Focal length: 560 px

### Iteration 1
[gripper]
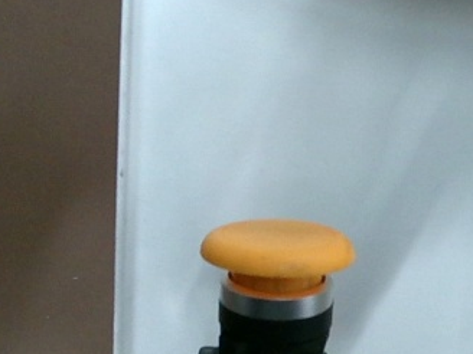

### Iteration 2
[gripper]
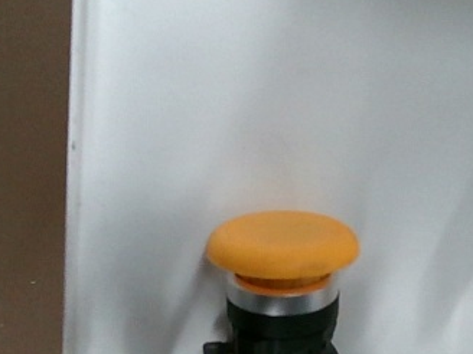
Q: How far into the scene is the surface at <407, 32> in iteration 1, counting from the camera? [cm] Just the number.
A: 18
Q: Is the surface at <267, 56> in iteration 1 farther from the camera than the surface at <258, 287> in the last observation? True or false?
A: True
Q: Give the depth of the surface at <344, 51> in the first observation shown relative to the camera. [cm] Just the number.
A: 19
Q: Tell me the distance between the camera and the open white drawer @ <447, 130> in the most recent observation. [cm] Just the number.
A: 17
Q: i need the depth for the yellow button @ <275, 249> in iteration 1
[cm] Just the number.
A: 15
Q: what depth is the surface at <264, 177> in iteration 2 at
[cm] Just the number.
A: 16
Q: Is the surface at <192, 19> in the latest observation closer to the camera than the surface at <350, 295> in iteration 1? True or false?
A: True
